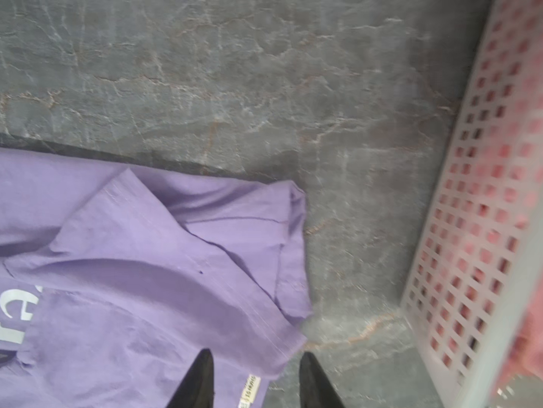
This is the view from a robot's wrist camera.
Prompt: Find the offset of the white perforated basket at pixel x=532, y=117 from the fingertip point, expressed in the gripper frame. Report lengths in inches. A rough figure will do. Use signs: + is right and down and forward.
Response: (+5, -3, +3)

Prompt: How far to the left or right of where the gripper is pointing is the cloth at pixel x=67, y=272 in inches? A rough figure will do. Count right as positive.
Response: -5

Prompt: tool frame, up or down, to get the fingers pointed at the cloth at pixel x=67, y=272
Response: down

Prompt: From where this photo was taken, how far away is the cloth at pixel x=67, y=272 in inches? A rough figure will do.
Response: 7

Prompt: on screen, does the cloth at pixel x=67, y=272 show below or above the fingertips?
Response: above

